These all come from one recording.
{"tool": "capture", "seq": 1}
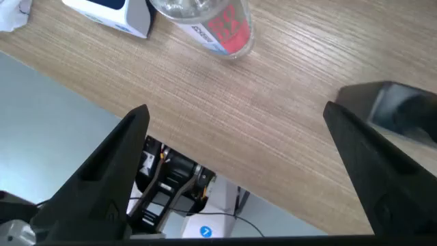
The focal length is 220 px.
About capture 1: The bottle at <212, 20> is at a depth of 15 centimeters.
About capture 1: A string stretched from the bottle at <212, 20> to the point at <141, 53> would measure 19 centimeters.
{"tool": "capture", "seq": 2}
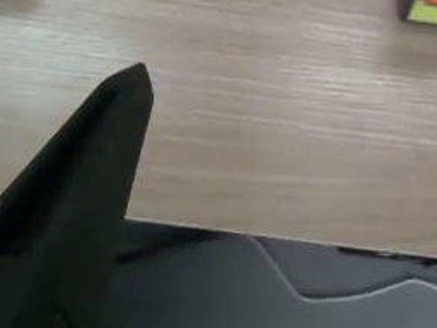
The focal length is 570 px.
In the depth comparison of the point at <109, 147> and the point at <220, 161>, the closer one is the point at <109, 147>.
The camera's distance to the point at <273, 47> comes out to 34 centimeters.
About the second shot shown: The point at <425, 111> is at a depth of 33 centimeters.
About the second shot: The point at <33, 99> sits 35 centimeters from the camera.
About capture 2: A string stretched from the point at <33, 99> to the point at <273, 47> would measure 14 centimeters.
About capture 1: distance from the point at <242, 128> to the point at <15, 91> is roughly 155 centimeters
